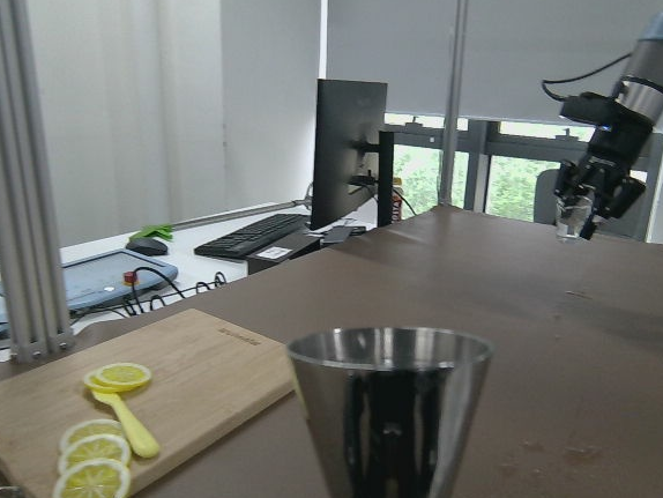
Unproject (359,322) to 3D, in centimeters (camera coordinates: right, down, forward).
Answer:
(4.2, 11.1, 80.3)

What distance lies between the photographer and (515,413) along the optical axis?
591 mm

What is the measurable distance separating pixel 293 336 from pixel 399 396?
609 millimetres

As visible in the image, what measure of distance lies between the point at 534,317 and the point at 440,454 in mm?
742

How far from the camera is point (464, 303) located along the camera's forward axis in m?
0.890

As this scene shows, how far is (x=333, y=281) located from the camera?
0.961 m

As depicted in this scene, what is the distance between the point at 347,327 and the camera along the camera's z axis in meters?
0.787

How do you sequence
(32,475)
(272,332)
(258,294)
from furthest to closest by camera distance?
(258,294), (272,332), (32,475)

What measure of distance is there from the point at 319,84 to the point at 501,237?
574 mm

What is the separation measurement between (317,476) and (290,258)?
75.6cm

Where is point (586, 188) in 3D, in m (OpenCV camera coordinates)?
(0.389, -0.092, 0.814)

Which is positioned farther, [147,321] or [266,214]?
[266,214]

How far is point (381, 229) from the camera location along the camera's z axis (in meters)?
1.323

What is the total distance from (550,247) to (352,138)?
1.719 ft

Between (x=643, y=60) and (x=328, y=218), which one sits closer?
(x=643, y=60)

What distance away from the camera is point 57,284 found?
26.11 inches

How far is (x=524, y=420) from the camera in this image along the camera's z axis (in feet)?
1.901

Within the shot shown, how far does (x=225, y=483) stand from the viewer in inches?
18.64

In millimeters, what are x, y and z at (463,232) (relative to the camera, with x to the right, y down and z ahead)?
(326, -40, 1318)

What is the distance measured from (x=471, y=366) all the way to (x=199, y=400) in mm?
461

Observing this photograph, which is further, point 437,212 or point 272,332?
point 437,212

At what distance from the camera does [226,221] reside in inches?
68.87

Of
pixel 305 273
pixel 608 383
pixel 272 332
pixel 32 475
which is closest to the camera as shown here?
pixel 32 475
